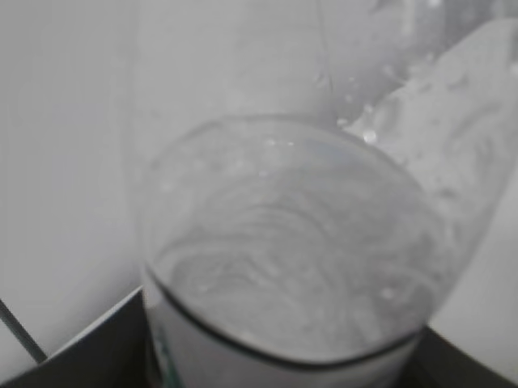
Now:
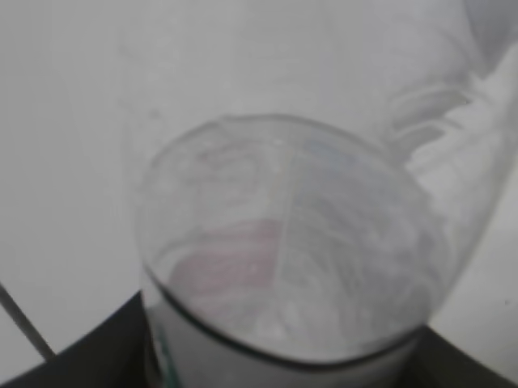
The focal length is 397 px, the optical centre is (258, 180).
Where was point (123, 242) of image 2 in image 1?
[45, 143]
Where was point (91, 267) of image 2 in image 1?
[5, 165]
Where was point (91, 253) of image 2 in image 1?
[6, 149]
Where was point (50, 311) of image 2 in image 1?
out of view
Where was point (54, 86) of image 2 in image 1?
out of view
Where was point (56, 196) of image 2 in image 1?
out of view
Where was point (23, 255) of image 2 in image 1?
out of view
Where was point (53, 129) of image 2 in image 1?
out of view
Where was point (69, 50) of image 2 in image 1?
out of view
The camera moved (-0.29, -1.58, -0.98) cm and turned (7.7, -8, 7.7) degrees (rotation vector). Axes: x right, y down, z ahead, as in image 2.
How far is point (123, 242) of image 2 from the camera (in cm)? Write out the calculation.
In image 1: (45, 143)
Lens distortion: small
Without the rotation = (45, 143) rotated by (-7.7, 8, -7.7) degrees = (112, 221)
Shift in y = 221 − 242 = -21 px
Pixels from centre = 221 − 180 = 41 px
Depth = (focal length × move down − pixels from centre × move ahead) ÷ shift = (397 × (-1.58) − 41 × (-0.98)) ÷ (-21) = (-627.26 − (-40.18)) ÷ (-21) = -587.08 ÷ (-21) = 28.0 cm
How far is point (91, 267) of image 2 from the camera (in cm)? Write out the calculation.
In image 1: (5, 165)
Lens distortion: small
Without the rotation = (5, 165) rotated by (-7.7, 8, -7.7) degrees = (79, 246)
Shift in y = 246 − 267 = -21 px
Pixels from centre = 246 − 180 = 66 px
Depth = (focal length × move down − pixels from centre × move ahead) ÷ shift = (397 × (-1.58) − 66 × (-0.98)) ÷ (-21) = (-627.26 − (-64.68)) ÷ (-21) = -562.58 ÷ (-21) = 26.8 cm
